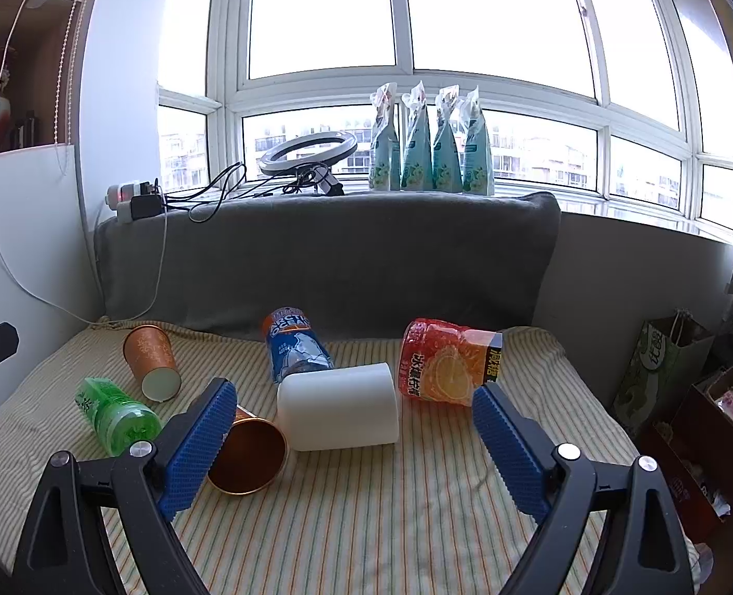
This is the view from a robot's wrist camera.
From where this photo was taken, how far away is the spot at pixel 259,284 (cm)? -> About 46.2 cm
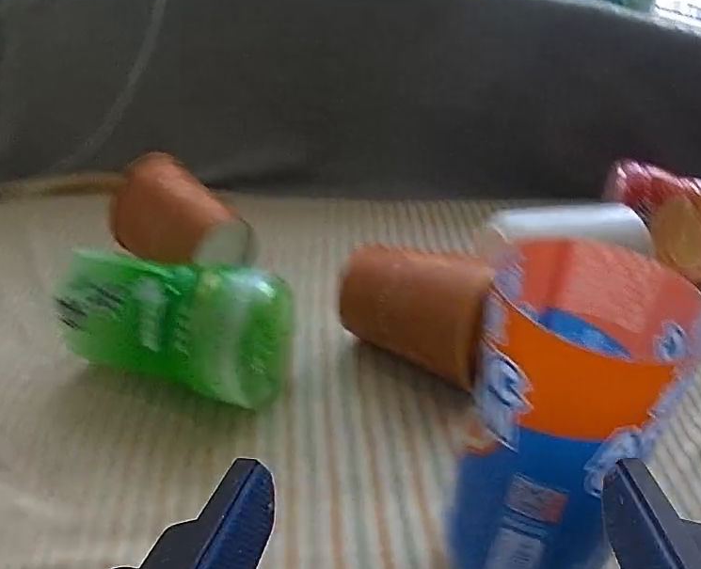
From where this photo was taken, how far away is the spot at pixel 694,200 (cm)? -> About 35.1 cm
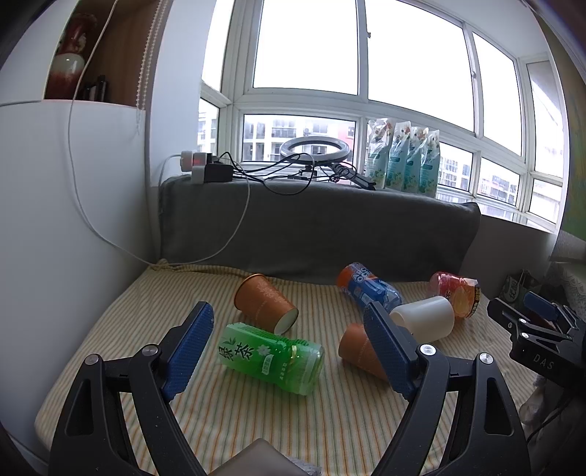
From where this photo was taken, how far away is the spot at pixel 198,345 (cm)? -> About 9.0 cm
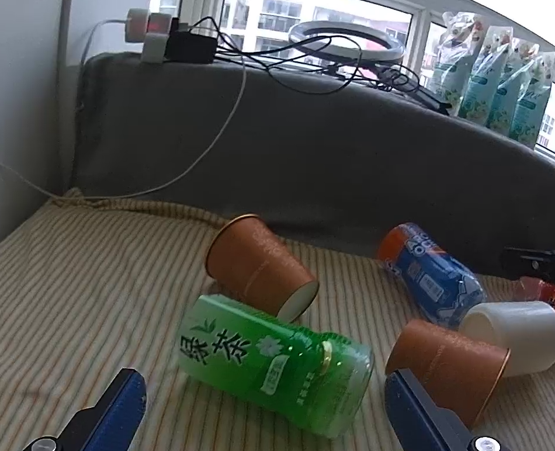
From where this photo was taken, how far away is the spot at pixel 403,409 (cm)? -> About 9.0 cm
